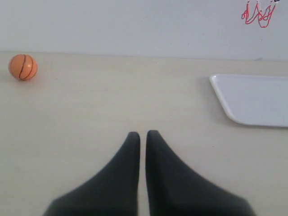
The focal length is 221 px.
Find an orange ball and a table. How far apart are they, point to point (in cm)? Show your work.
Orange ball: pixel (23, 67), depth ~ 49.6 cm
Table: pixel (112, 103), depth ~ 46.9 cm
Difference in the image plane ~ 21.5 cm
Depth difference = 49.6 - 46.9 = 2.7 cm
Distance = sqrt(difference in the image plane**2 + depth difference**2) = sqrt(21.5**2 + 2.7**2) = 21.7 cm
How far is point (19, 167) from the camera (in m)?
0.33
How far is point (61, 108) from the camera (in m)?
0.45
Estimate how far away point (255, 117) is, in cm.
44.3
